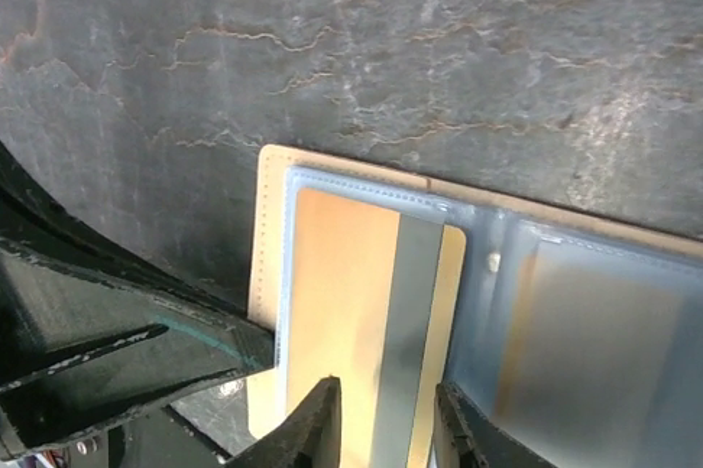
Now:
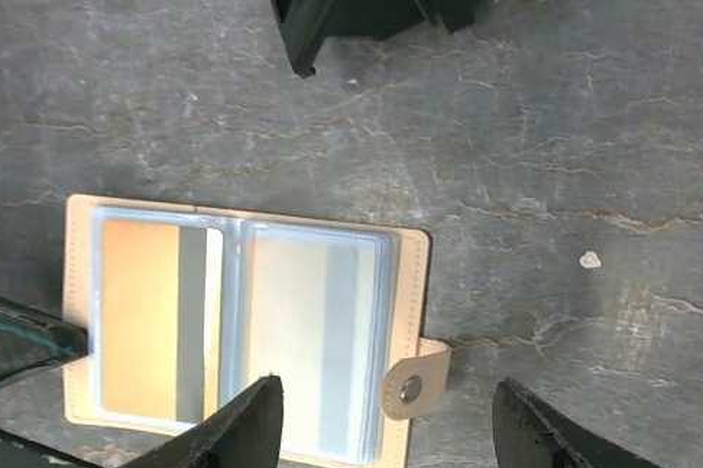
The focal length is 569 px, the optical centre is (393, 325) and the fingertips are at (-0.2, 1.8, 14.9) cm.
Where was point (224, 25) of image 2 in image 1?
out of view
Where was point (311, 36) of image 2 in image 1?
out of view
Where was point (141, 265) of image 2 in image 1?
[343, 259]
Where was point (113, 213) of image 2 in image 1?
[313, 179]
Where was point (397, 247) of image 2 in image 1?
out of view
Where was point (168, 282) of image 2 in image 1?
[378, 289]
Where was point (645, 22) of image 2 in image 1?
out of view
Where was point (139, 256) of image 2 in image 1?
[342, 246]
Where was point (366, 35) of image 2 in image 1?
out of view
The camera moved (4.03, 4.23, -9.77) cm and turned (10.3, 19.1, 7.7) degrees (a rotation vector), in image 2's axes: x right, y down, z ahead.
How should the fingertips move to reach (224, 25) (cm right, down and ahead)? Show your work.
In image 1: out of view, so can't triangulate
Depth by eye ≈ 22.9 cm
Right of the camera ≈ -6.9 cm
Down from the camera ≈ -12.3 cm
From the fingertips = (right, down, depth) − fingertips = (-6.9, -12.3, 22.9) − (-0.2, 1.8, 14.9) = (-6.7, -14.1, 8.0) cm
Between the fingers? no
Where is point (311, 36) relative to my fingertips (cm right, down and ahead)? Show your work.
In image 1: out of view, so can't triangulate
Depth by eye ≈ 17.1 cm
Right of the camera = (x − centre x) × depth / focal length = (311 − 393) × 17.1 / 569 = -2.5 cm
Down from the camera = (y − centre y) × depth / focal length = (36 − 325) × 17.1 / 569 = -8.7 cm
From the fingertips = (right, down, depth) − fingertips = (-2.5, -8.7, 17.1) − (-0.2, 1.8, 14.9) = (-2.3, -10.5, 2.2) cm
Between the fingers? no
